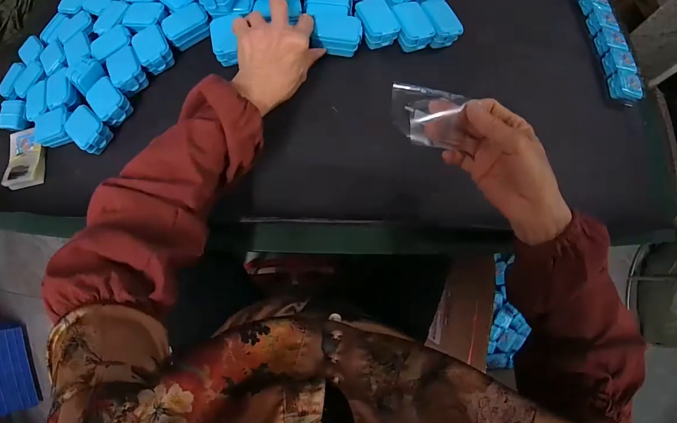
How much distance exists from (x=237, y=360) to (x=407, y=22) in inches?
16.19

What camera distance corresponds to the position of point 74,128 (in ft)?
1.14

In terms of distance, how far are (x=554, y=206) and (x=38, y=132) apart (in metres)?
0.60

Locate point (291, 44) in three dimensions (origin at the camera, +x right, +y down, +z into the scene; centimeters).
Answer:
(-4.6, -17.0, 33.5)

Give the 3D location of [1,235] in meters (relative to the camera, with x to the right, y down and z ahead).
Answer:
(-1.468, 0.126, 1.044)

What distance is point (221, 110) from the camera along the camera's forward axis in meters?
0.29

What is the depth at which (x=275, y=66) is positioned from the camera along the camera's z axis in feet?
1.08

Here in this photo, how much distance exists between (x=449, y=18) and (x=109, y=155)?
1.585 feet

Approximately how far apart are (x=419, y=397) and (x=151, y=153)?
0.977 feet

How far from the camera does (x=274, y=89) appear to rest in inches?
12.97

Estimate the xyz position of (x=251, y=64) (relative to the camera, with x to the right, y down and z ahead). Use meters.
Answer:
(-0.086, -0.149, 0.333)

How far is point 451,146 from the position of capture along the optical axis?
1.035 feet

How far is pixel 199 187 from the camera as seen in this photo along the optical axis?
28.7cm

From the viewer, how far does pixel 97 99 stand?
0.35 meters

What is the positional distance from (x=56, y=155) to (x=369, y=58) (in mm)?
451

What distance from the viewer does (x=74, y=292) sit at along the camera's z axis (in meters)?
0.20

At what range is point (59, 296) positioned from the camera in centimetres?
19.4
